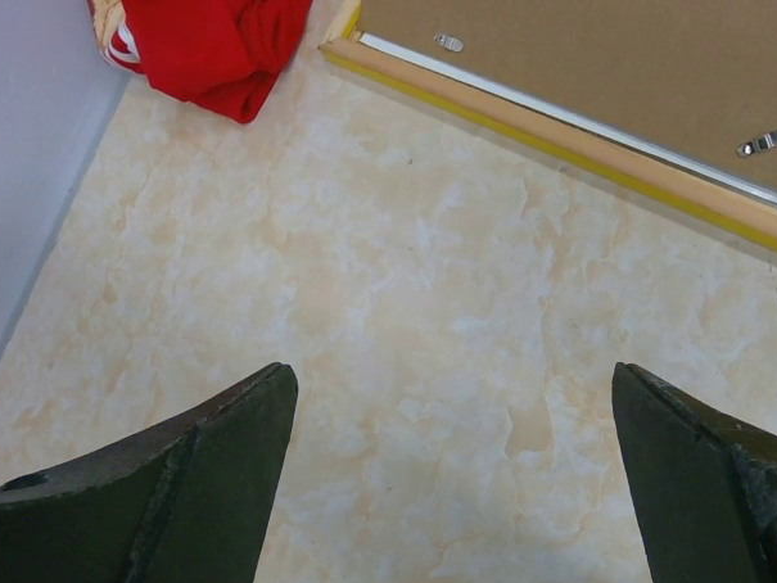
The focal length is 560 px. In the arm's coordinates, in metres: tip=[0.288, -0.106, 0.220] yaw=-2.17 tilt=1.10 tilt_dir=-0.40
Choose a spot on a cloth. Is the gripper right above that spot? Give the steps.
Cloth: pixel (209, 48)
Where the gripper would land: (575, 401)
Error right in the picture ≈ -0.238 m
Error up in the picture ≈ 0.251 m
Picture right, in the arm's axes = (cos(yaw), sin(yaw)) = (cos(-2.17), sin(-2.17)) = (-0.564, -0.826)
Picture up, in the arm's axes = (-sin(yaw), cos(yaw)) = (0.826, -0.564)
Move = error right × picture right + error up × picture up = -0.238 × (-0.564, -0.826) + 0.251 × (0.826, -0.564) = (0.342, 0.055) m
Target = tip + move = (0.288, -0.106) + (0.342, 0.055) = (0.630, -0.051) m
Length of the move = √(0.342² + 0.055²) = 0.346 m
Lined up (within 0.02 m)? 0.346 ≥ 0.02, so no
